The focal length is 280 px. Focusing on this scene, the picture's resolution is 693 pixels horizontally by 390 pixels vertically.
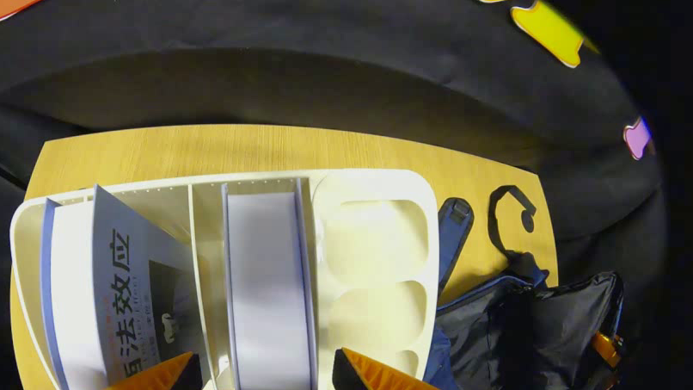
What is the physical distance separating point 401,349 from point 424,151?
15.83 inches

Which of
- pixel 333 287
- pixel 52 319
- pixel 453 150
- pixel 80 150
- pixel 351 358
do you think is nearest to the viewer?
pixel 52 319

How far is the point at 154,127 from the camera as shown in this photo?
0.32 meters

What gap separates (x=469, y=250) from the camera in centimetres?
44.0

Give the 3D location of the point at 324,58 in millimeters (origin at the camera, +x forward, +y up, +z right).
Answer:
(296, 189, -13)

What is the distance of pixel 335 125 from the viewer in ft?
1.39

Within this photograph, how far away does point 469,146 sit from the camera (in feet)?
1.71

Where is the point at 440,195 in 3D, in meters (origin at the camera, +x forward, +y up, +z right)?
(0.472, 0.006, 0.170)

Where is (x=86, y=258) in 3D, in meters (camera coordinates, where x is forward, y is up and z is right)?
(0.071, -0.025, -0.105)

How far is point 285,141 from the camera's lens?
1.252ft

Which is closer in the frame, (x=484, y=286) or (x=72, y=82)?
(x=72, y=82)

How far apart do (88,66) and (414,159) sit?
1.697 feet

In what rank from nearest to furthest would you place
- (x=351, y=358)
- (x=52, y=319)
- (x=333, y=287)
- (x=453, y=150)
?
(x=52, y=319) → (x=351, y=358) → (x=333, y=287) → (x=453, y=150)

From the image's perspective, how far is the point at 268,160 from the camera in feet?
1.17

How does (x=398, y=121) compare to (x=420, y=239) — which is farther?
(x=398, y=121)

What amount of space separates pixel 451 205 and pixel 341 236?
1.121 feet

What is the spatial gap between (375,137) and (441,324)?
34.3 cm

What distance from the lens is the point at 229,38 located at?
0.24 m

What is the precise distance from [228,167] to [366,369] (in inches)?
12.19

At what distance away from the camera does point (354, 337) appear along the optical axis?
0.17 m

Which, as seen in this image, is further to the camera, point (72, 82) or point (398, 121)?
point (398, 121)

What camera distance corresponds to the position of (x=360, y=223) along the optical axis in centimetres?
19.2
